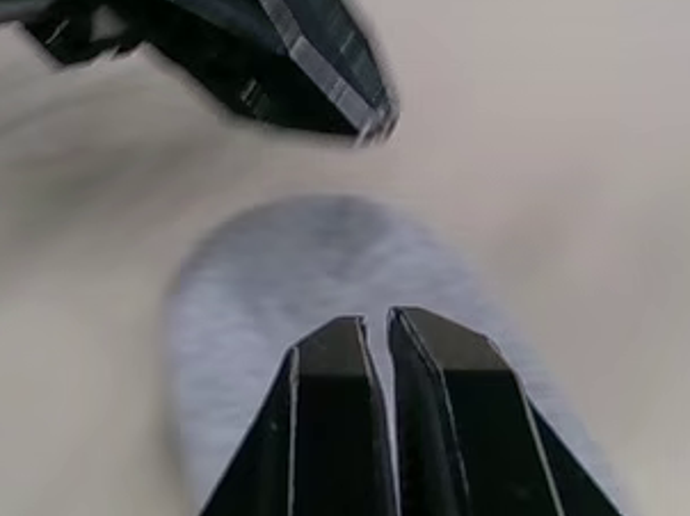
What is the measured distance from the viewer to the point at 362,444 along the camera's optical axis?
7.0 centimetres

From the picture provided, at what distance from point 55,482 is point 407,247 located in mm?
89

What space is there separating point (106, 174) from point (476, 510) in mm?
235

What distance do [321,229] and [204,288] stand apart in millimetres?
29

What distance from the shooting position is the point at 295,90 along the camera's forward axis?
0.174 metres

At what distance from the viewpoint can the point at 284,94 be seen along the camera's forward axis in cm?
17.7

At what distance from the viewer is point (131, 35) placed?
18.9 cm

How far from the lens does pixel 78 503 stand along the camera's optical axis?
0.180 m

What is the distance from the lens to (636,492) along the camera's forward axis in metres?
0.166

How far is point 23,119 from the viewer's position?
314 mm

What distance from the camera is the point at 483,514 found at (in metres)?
0.065

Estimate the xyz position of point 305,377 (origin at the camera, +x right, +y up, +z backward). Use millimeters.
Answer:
(-3, -10, -77)

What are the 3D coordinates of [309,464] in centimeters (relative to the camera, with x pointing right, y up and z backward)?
(-0.3, -1.5, -6.8)

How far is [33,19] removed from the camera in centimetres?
18.5

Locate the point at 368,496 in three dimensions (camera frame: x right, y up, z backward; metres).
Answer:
(0.002, -0.017, -0.066)
